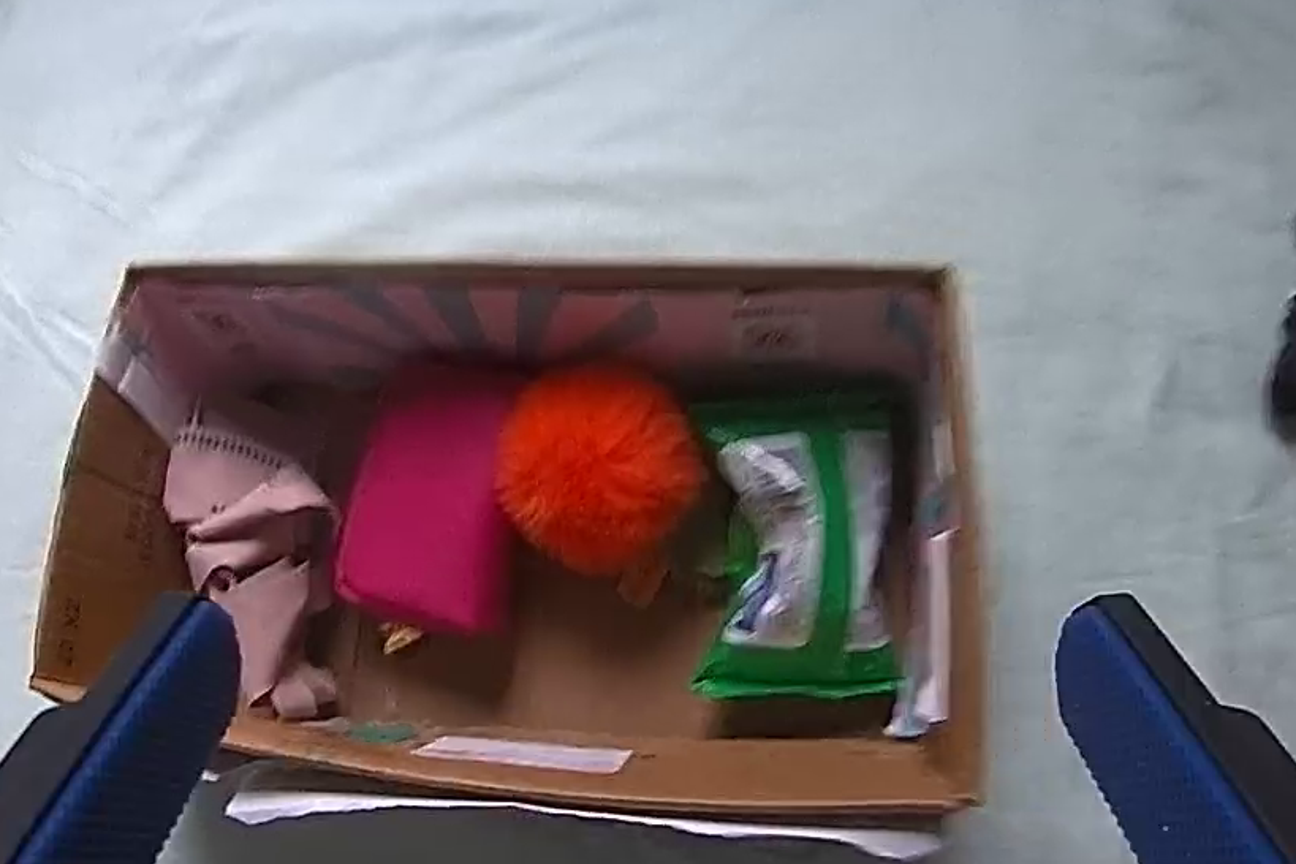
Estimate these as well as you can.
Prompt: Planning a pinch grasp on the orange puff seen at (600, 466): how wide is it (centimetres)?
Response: roughly 6.9 centimetres

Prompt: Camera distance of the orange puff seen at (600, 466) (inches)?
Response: Estimated at 12.6 inches.

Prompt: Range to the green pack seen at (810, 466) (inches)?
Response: 12.6 inches from the camera.

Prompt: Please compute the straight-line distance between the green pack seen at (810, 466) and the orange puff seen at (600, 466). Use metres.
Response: I'd say 0.070 metres.

